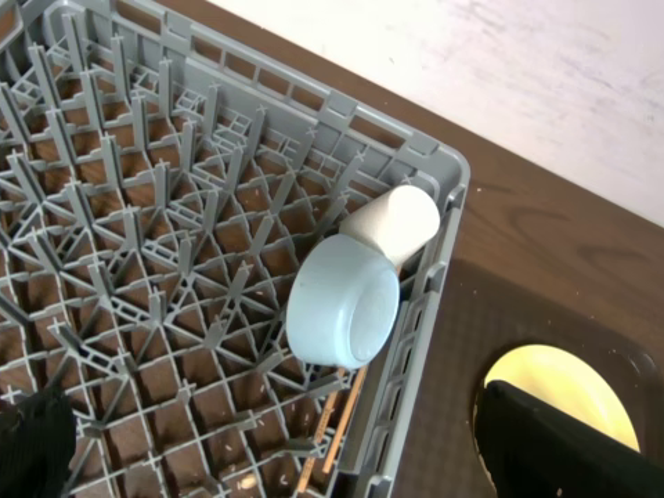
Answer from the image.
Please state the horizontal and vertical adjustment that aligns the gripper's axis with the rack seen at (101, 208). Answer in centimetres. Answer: 17.3 cm to the left and 9.2 cm down
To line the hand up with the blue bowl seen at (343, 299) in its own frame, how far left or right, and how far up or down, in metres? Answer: 0.057 m to the right and 0.115 m down
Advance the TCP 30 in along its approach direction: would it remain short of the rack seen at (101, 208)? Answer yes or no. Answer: no
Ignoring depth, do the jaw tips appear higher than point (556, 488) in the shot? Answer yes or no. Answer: yes
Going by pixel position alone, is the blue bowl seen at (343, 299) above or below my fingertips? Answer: above
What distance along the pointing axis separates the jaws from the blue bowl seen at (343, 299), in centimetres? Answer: 22.5 cm
